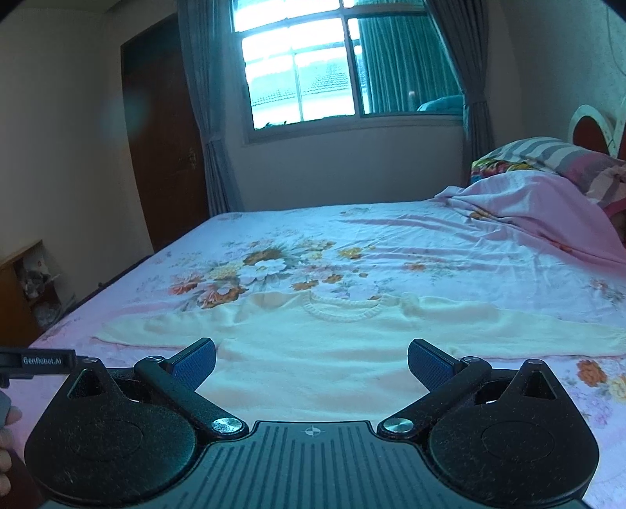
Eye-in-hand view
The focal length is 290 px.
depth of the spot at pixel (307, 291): 0.6 m
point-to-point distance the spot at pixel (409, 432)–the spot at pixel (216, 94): 2.4 m
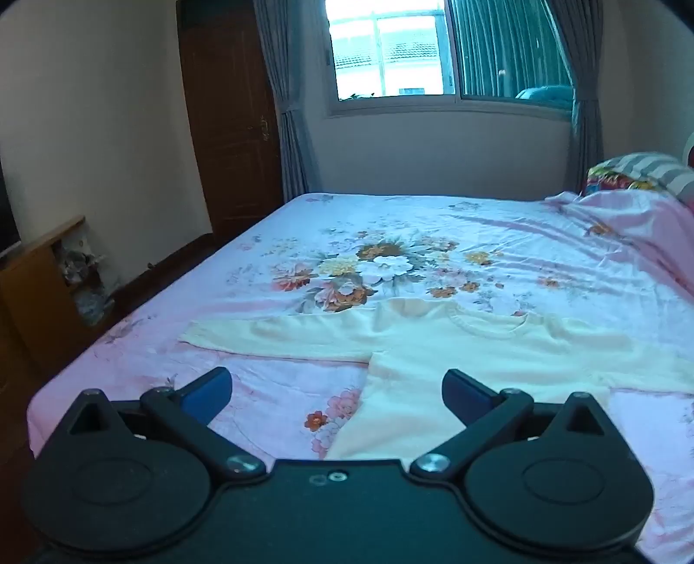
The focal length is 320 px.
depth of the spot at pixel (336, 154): 2.0 m
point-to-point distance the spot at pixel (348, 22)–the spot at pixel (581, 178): 1.8 m
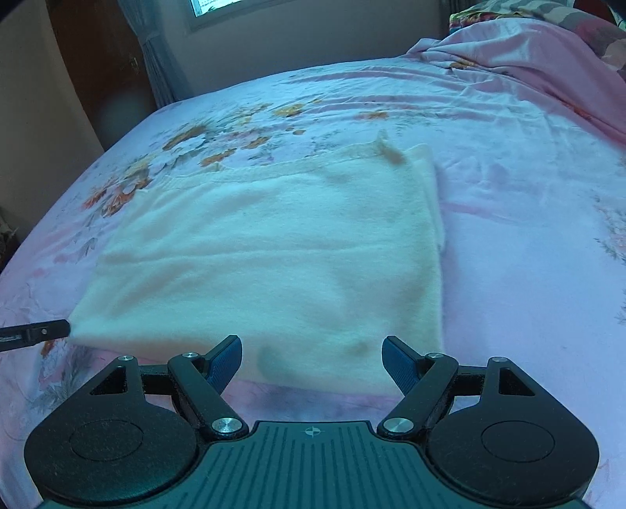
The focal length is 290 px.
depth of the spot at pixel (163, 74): 1.4 m
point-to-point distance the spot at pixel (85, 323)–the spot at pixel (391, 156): 0.4 m
